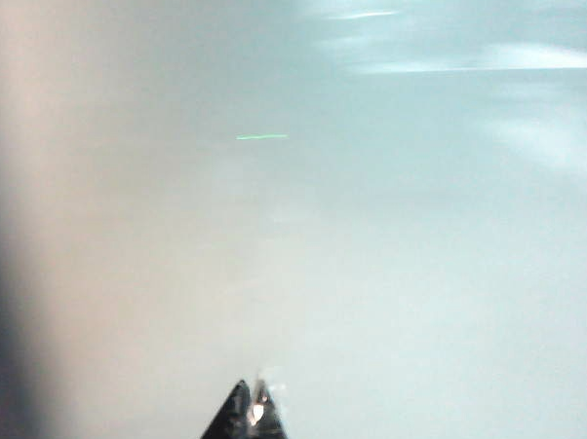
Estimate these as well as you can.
Depth estimate for the surface at (370, 209), please. Use a full sentence.
Answer:
In this image, the depth of the surface at (370, 209) is roughly 28 centimetres.
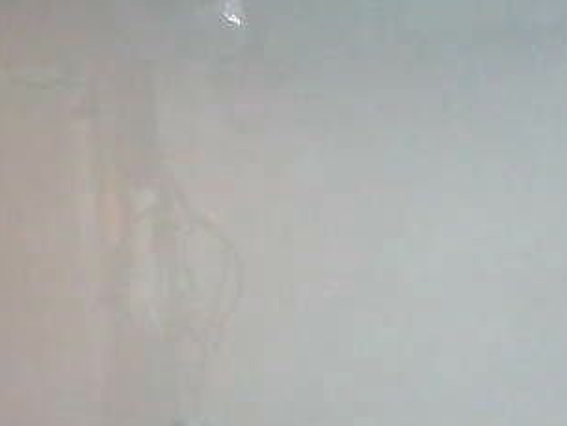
Depth estimate for the surface at (60, 41), please. Use a full sentence.
Answer:
In this image, the depth of the surface at (60, 41) is roughly 24 centimetres.
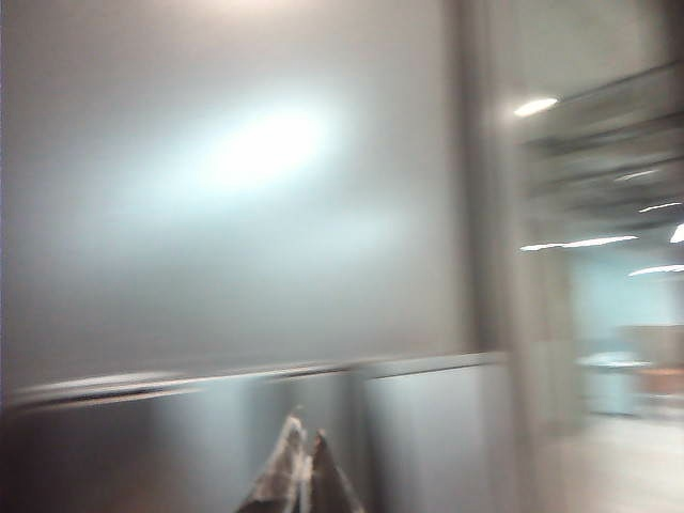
Depth estimate for the surface at (473, 375), please. Use a full sentence.
Answer:
In this image, the depth of the surface at (473, 375) is roughly 23 centimetres.
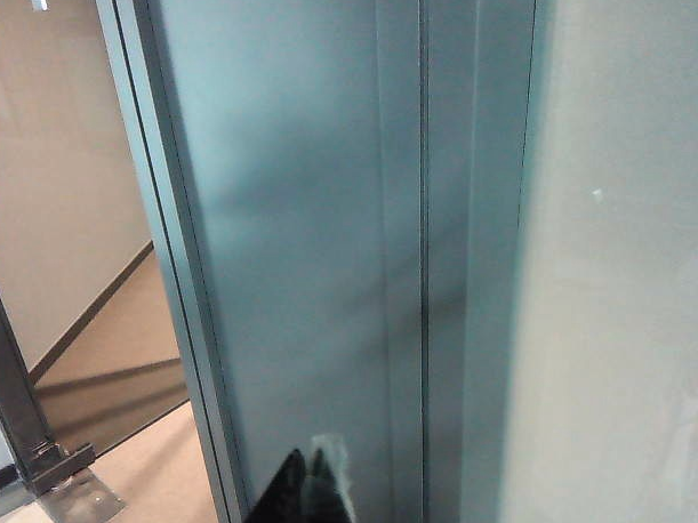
Depth estimate for the surface at (73, 165), please. Use a full sentence.
Answer:
In this image, the depth of the surface at (73, 165) is roughly 216 centimetres.
